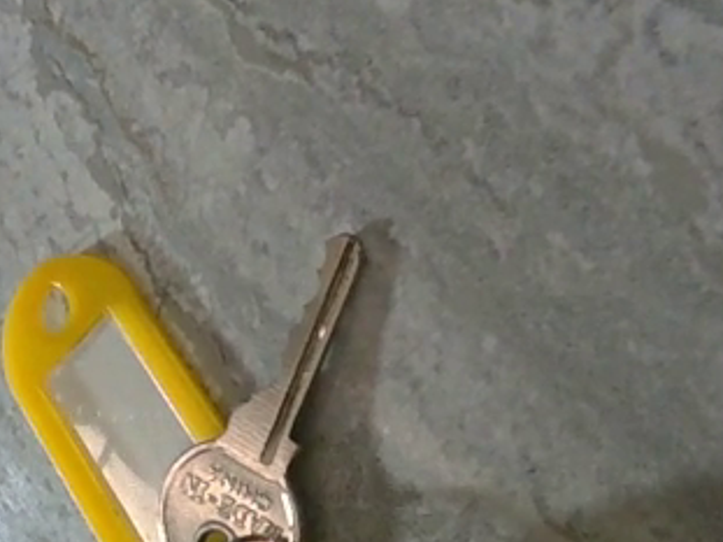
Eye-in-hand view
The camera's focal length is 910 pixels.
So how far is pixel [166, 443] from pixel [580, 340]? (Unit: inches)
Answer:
around 2.0 inches
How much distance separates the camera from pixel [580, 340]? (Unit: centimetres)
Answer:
around 8.3 centimetres
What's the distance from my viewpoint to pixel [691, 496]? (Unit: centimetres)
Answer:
around 7.8 centimetres
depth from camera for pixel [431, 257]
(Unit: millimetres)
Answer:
around 91 millimetres
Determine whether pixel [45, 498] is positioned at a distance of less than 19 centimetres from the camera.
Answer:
yes
